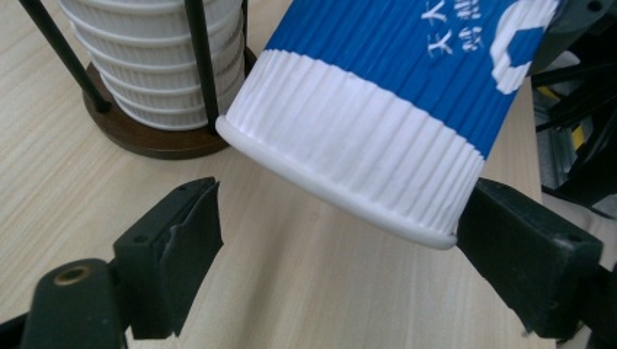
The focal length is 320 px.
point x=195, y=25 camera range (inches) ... 4.7
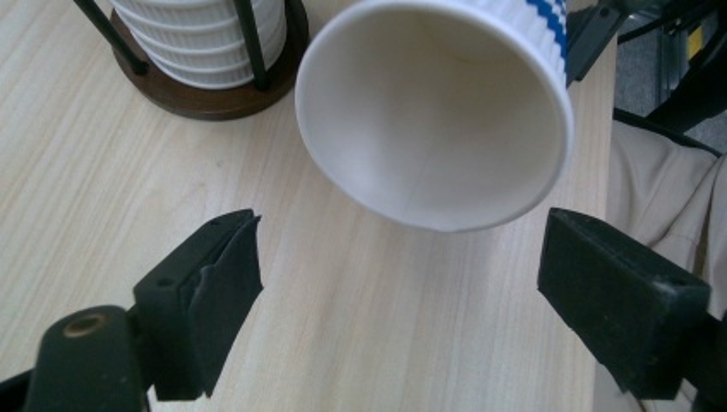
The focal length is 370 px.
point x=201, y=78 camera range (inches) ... 7.5
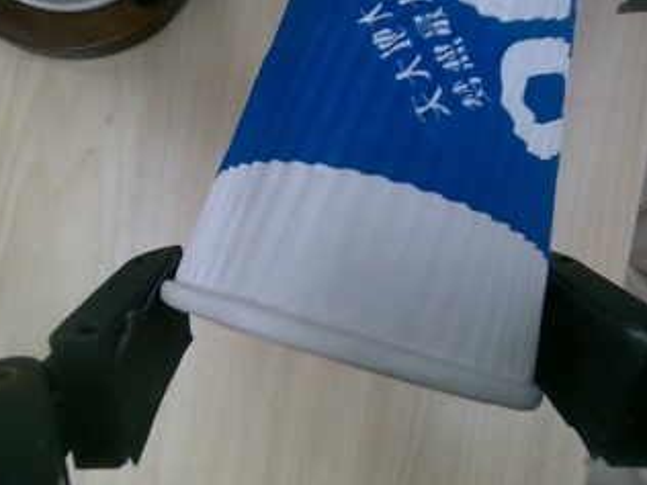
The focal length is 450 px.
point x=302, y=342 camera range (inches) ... 2.0
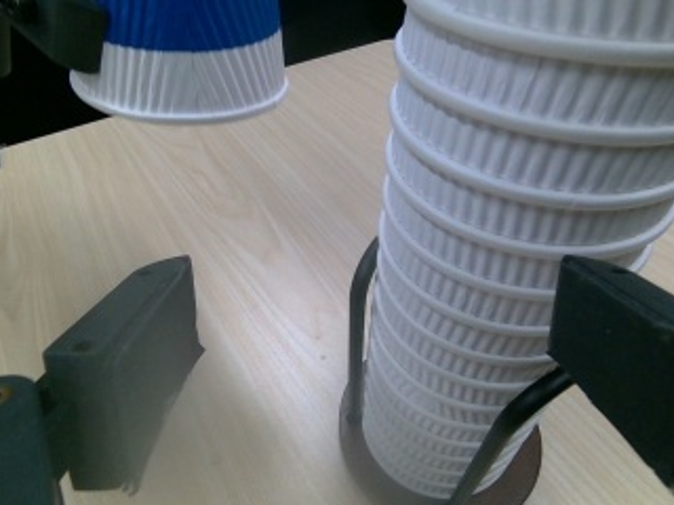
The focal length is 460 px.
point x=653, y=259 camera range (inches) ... 13.6
